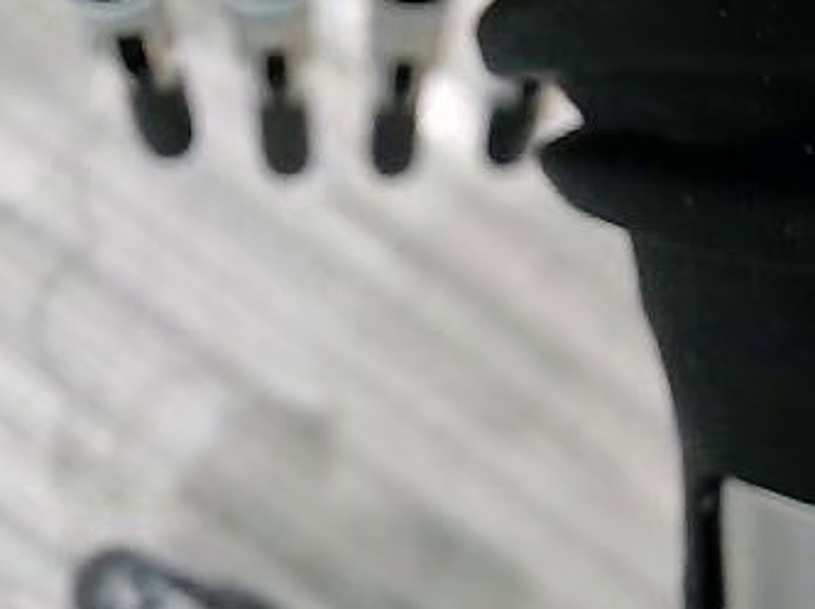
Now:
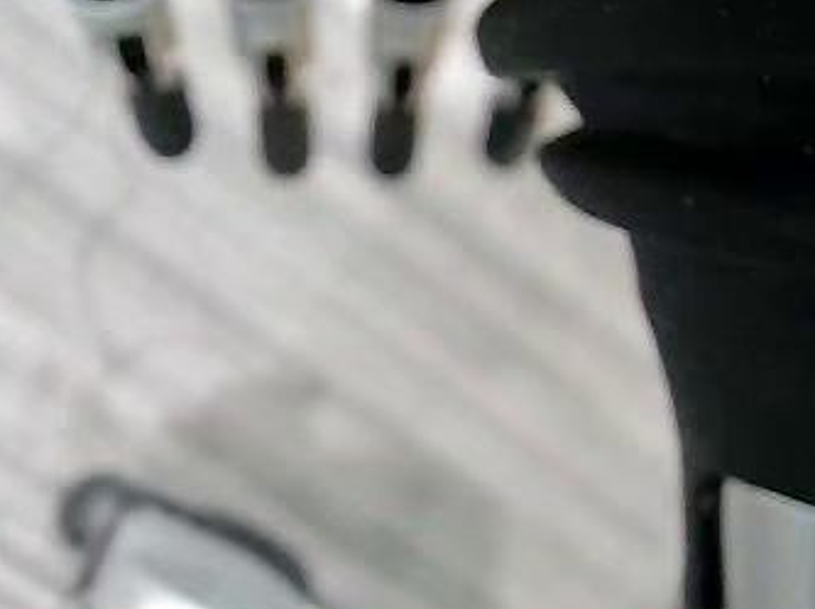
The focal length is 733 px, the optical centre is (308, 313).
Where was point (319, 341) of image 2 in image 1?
[338, 408]
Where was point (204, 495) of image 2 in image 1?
[220, 568]
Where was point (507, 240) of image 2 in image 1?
[530, 304]
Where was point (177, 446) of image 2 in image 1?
[192, 516]
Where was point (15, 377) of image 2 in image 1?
[33, 446]
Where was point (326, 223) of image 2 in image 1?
[346, 288]
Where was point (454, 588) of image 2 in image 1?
out of view
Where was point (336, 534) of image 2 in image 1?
out of view
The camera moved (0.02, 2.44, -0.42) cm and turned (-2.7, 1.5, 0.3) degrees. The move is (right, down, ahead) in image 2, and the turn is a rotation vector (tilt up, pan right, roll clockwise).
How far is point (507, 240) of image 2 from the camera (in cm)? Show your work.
In image 1: (530, 304)
Lens distortion: small
Without the rotation = (530, 304) rotated by (2.7, -1.5, -0.3) degrees = (509, 268)
Shift in y = 268 - 240 = 28 px
Pixels from centre = 268 - 313 = -45 px
Depth = (focal length × move down - pixels from centre × move ahead) / shift = (733 × 2.44 - (-45) × (-0.42)) / 28 = (1788.52 - 18.9) / 28 = 1769.62 / 28 = 63.2 cm
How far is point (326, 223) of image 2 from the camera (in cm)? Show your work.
In image 1: (346, 288)
Lens distortion: small
Without the rotation = (346, 288) rotated by (2.7, -1.5, -0.3) degrees = (327, 253)
Shift in y = 253 - 223 = 30 px
Pixels from centre = 253 - 313 = -60 px
Depth = (focal length × move down - pixels from centre × move ahead) / shift = (733 × 2.44 - (-60) × (-0.42)) / 30 = (1788.52 - 25.2) / 30 = 1763.32 / 30 = 58.8 cm
